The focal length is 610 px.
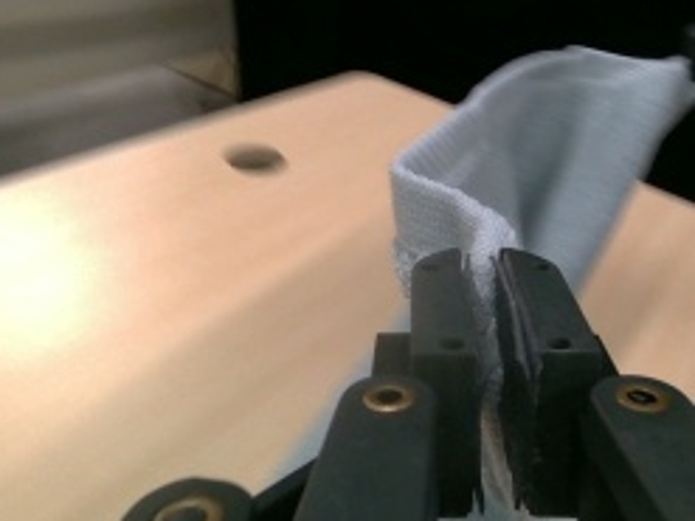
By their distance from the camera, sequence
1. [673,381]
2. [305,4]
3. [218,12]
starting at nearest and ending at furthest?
[673,381]
[305,4]
[218,12]

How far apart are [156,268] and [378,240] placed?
156mm

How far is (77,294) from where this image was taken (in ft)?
1.279

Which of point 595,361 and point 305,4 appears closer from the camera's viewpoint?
point 595,361

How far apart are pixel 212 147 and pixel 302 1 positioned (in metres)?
0.889

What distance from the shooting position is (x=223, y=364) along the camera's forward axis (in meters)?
0.353

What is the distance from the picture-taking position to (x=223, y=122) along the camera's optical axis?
1.947ft

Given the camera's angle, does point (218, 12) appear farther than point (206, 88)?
No

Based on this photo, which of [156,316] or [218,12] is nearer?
[156,316]

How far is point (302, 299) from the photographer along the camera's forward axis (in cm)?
40.2

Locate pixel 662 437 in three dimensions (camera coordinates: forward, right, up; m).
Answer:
(0.059, 0.032, -0.018)

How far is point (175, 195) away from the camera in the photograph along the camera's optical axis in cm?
48.6

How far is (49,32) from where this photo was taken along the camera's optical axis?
1.492m

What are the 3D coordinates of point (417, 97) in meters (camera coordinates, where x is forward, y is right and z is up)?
(0.698, 0.082, 0.188)

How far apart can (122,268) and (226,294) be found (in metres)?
0.069

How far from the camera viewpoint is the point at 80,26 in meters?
1.538

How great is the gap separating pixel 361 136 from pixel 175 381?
0.335 metres

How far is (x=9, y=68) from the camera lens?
1467mm

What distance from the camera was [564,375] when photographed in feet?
0.241

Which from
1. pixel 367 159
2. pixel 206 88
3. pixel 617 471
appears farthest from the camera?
pixel 206 88

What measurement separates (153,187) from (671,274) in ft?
1.352

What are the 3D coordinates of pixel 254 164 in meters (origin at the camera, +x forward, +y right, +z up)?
(0.535, -0.077, 0.082)

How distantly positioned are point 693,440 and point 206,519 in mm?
49
